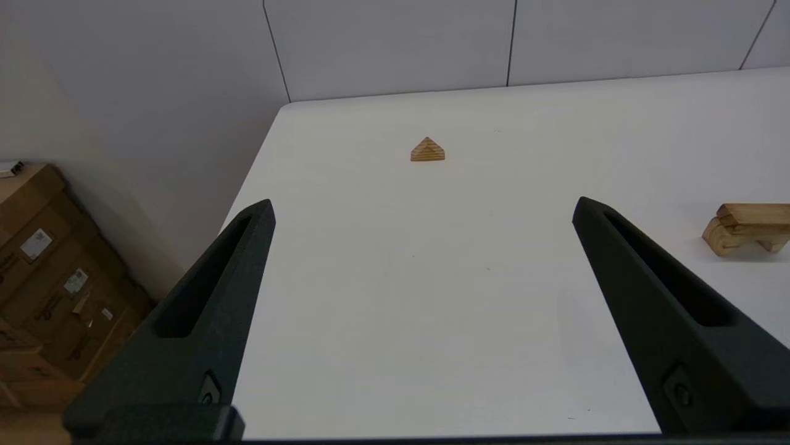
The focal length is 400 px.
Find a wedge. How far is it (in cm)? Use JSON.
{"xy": [427, 150], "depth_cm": 55.8}
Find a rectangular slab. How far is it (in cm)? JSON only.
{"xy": [753, 215], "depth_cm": 37.5}
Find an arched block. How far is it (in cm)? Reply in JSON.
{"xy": [719, 237], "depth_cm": 39.5}
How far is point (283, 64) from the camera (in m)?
0.690
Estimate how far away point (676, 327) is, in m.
0.076
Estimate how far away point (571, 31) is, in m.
0.649
